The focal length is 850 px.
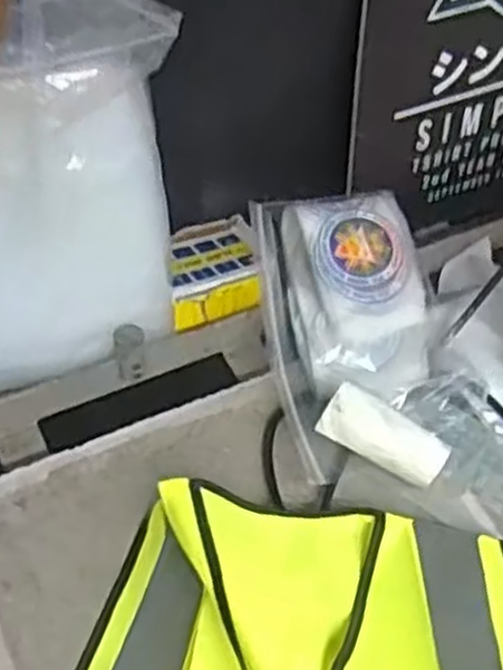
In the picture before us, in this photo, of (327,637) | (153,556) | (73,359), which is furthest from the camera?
(73,359)

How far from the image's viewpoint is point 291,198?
81.9 centimetres

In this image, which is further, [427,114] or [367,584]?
[427,114]

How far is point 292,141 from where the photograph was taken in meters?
0.789

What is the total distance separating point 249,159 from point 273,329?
0.529ft

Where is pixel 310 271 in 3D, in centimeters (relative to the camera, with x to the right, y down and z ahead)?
(5.2, -5.3, 76.7)

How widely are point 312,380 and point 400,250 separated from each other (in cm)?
14.5

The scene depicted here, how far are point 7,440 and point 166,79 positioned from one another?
0.322m

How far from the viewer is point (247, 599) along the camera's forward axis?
57.2 centimetres

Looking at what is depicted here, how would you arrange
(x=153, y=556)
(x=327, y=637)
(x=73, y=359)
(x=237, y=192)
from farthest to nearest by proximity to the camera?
1. (x=237, y=192)
2. (x=73, y=359)
3. (x=153, y=556)
4. (x=327, y=637)

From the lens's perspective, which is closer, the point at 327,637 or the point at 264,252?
the point at 327,637

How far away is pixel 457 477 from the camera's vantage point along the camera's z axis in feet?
2.274

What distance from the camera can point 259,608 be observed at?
1.875ft

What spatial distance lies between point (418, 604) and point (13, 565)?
0.998ft

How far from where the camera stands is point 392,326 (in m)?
0.744

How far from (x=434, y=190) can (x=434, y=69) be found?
124 mm

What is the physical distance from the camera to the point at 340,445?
26.97 inches

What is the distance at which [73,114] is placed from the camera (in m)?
0.571

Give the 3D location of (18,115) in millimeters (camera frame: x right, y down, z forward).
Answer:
(-144, -133, 548)

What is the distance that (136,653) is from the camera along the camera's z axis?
1.917ft

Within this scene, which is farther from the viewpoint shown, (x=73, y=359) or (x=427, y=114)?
(x=427, y=114)

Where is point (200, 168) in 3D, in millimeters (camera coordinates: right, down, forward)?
(-45, -140, 764)

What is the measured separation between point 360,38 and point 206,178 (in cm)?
16.9
